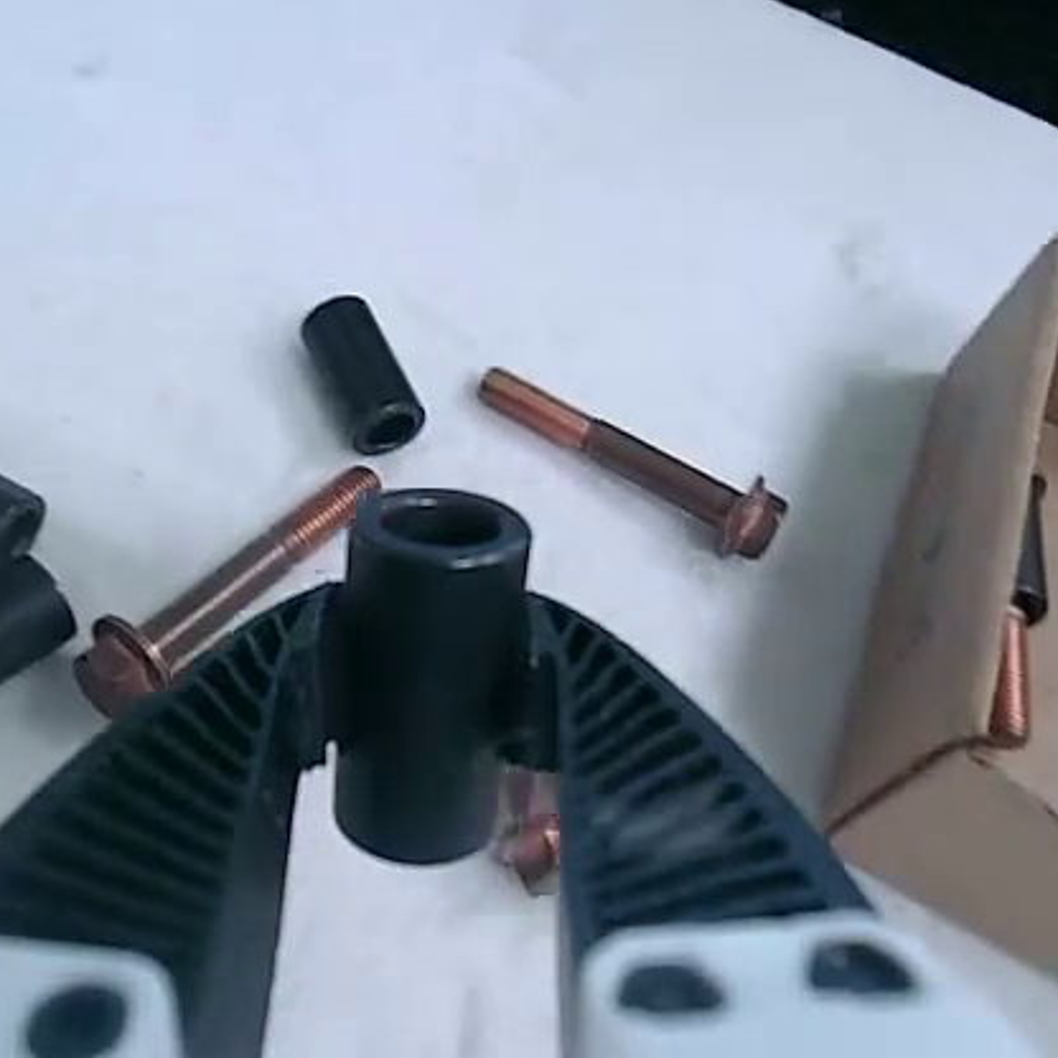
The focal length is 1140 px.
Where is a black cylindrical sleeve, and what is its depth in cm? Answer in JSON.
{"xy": [431, 728], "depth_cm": 12.3}
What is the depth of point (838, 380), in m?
0.31
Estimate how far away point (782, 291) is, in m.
0.33
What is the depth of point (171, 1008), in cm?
7.4
